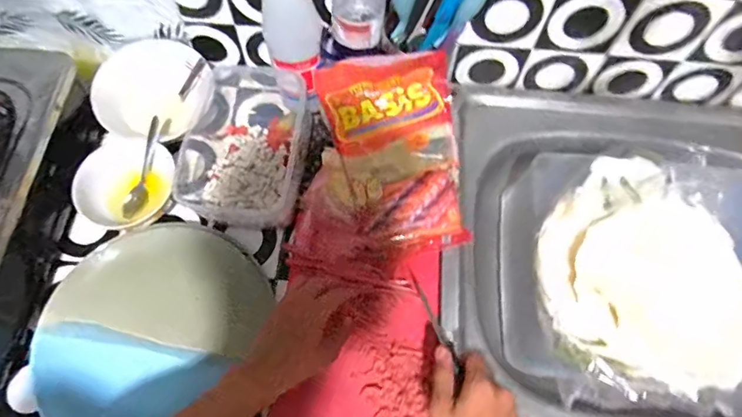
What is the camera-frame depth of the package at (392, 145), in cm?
55.8
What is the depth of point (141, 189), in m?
0.575
